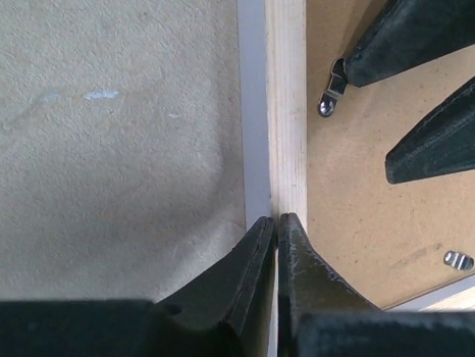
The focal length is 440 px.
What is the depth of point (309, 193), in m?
0.170
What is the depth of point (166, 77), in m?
0.141
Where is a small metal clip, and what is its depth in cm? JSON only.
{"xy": [337, 82], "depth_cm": 16.4}
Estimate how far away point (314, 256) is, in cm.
10.3
